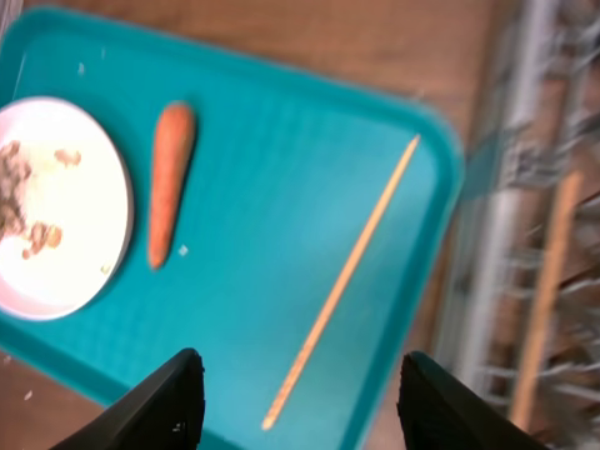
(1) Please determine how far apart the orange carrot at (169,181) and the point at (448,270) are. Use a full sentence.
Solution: The point at (448,270) lies at a distance from the orange carrot at (169,181) of about 21.3 cm.
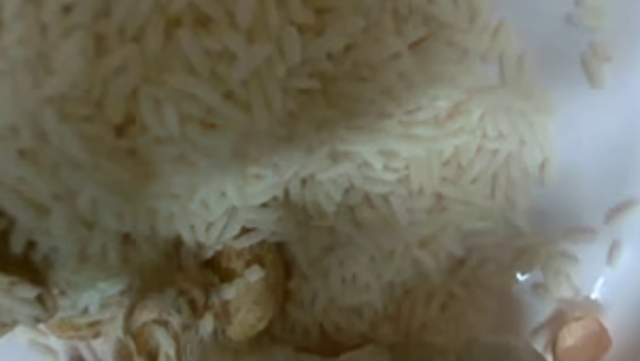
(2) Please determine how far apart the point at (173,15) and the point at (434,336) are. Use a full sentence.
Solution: The point at (434,336) lies at a distance from the point at (173,15) of about 6.7 cm.
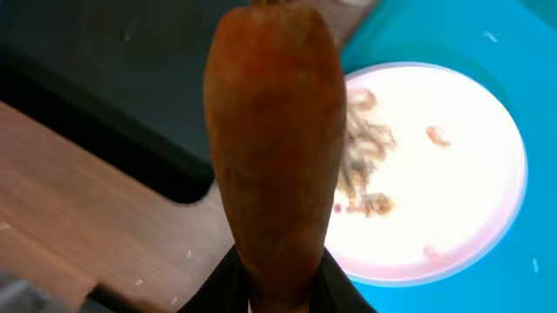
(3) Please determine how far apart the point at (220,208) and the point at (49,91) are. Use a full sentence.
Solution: The point at (49,91) lies at a distance from the point at (220,208) of about 19.7 cm.
